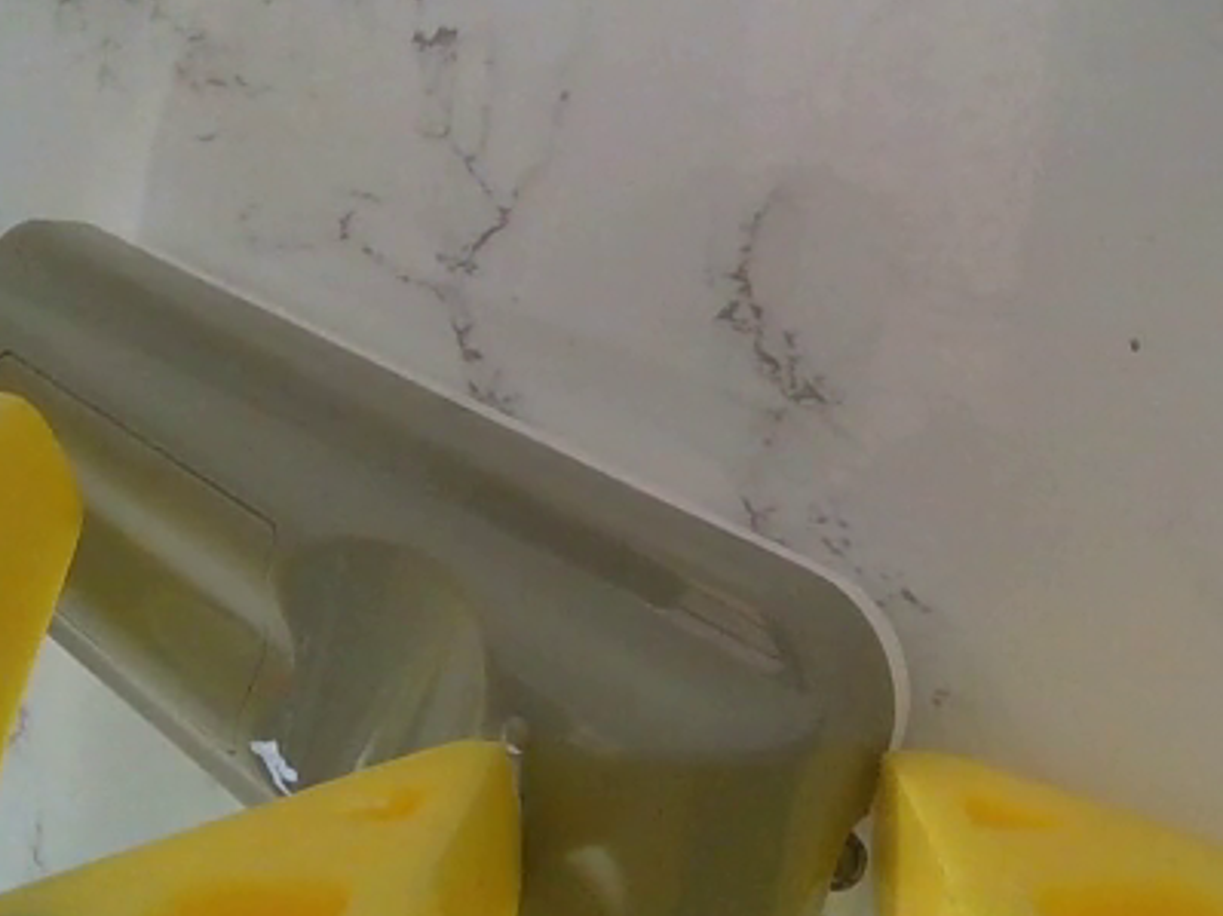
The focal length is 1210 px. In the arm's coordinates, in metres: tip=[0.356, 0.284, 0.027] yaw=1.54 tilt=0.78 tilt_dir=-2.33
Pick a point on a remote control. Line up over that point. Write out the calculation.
Remote control: pixel (626, 608)
Where the gripper would land: (696, 806)
Offset right in the picture ≈ -0.005 m
Offset up in the picture ≈ 0.015 m
Picture right, in the arm's axes = (cos(yaw), sin(yaw)) = (cos(1.54), sin(1.54)) = (0.031, 1.000)
Picture up, in the arm's axes = (-sin(yaw), cos(yaw)) = (-1.000, 0.031)
Move = offset right * picture right + offset up * picture up = -0.005 * (0.031, 1.000) + 0.015 * (-1.000, 0.031) = (-0.015, -0.005) m
Target = tip + move = (0.356, 0.284) + (-0.015, -0.005) = (0.341, 0.279) m
Length of the move = sqrt((-0.015)^2 + (-0.005)^2) = 0.016 m
Lined up to begin with (within 0.02 m)? 0.016 < 0.02, so yes
